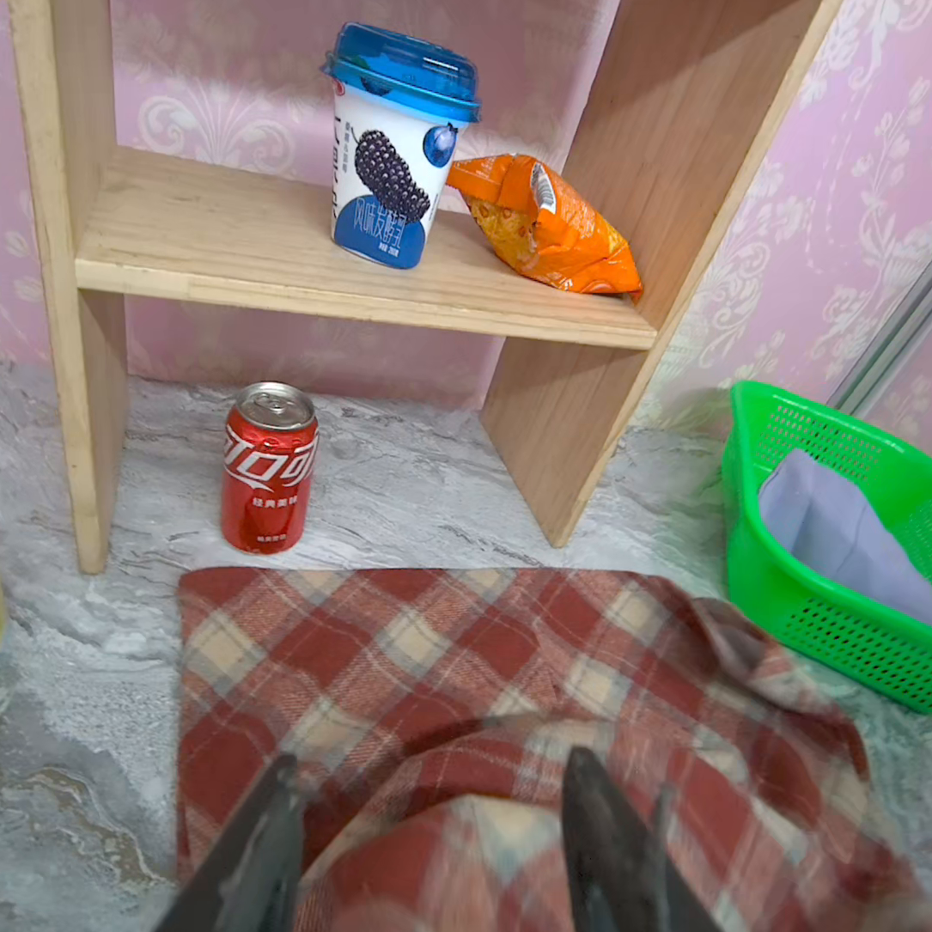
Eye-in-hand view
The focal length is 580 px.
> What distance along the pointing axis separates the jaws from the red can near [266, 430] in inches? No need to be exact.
11
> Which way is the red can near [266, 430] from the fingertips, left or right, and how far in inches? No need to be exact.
left 4
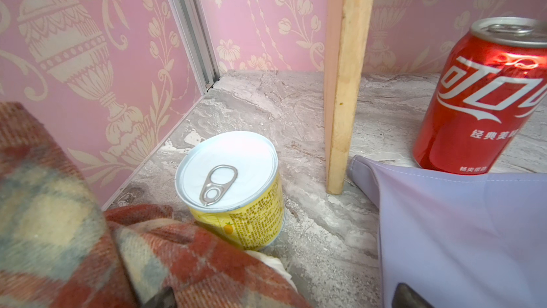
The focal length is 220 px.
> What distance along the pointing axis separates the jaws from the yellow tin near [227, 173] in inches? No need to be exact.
3
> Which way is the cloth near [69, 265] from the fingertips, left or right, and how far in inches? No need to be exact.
left 4
